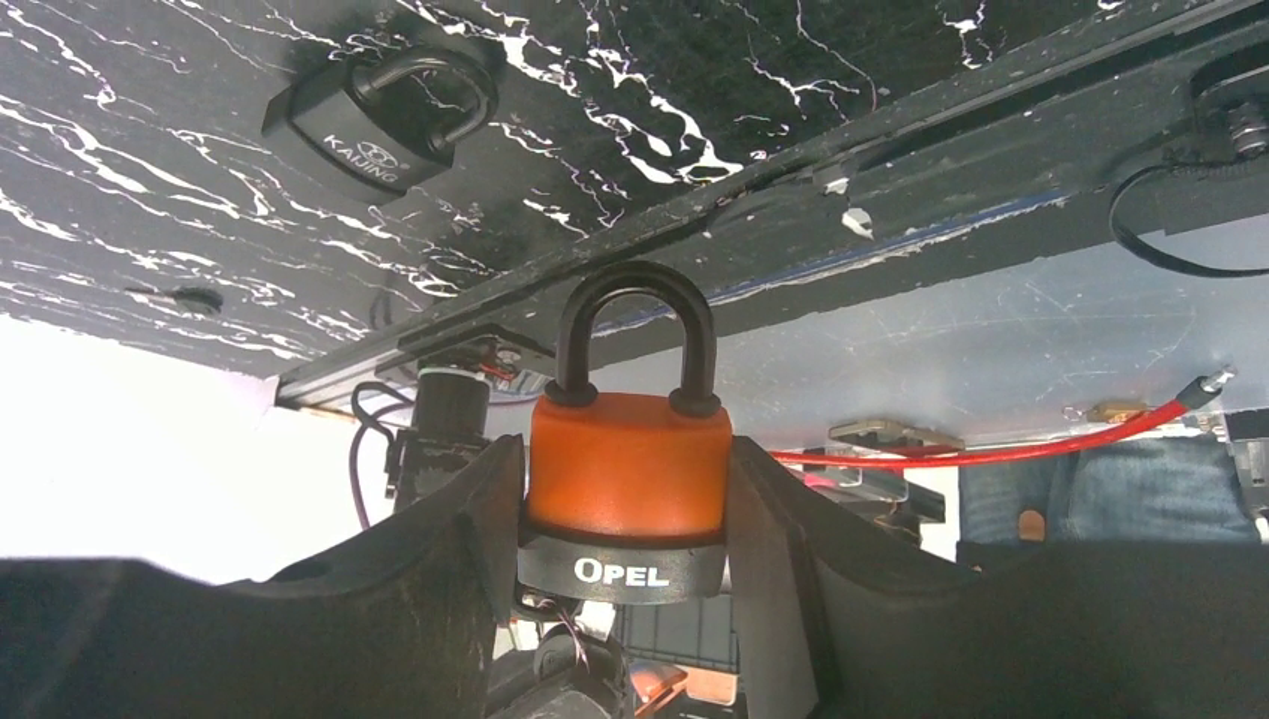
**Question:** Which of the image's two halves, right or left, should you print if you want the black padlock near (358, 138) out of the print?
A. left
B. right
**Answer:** B. right

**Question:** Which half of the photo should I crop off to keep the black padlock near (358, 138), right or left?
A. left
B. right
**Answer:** B. right

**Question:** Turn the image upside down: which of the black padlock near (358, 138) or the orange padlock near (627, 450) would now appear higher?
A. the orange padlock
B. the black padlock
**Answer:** A. the orange padlock

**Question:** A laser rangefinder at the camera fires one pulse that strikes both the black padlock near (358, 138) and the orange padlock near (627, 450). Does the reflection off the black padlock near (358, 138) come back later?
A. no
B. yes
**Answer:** B. yes

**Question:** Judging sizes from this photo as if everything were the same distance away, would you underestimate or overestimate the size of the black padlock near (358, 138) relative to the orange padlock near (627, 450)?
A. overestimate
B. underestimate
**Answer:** B. underestimate

